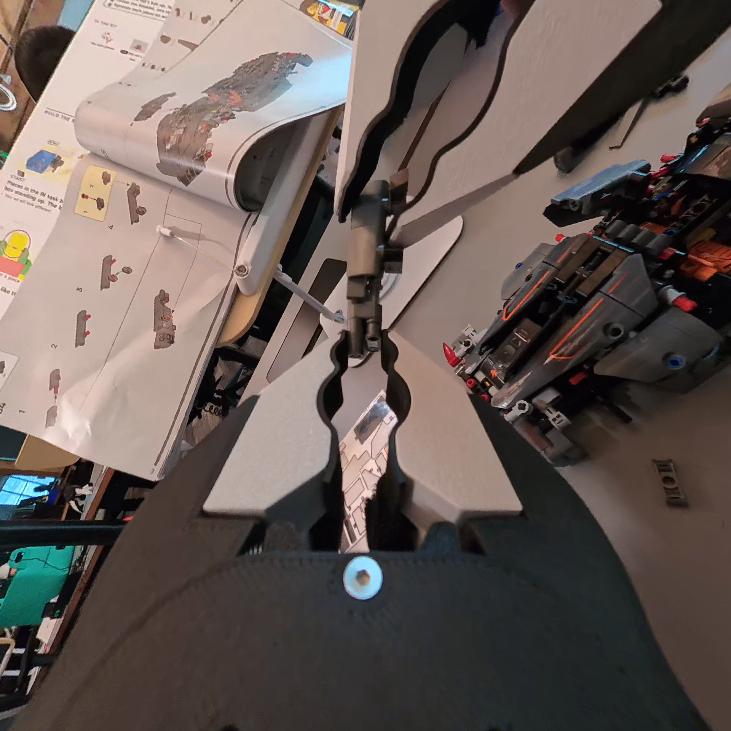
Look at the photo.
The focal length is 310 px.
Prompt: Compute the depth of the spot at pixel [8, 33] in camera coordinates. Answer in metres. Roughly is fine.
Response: About 3.61 m

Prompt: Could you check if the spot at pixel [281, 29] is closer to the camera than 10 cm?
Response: No

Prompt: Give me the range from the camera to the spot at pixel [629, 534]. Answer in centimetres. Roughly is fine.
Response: About 17 cm

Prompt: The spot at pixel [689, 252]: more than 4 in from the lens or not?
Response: Yes

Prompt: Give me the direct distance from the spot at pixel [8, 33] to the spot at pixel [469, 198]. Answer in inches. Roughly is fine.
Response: About 264 in

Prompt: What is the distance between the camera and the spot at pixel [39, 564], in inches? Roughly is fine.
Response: About 77 in

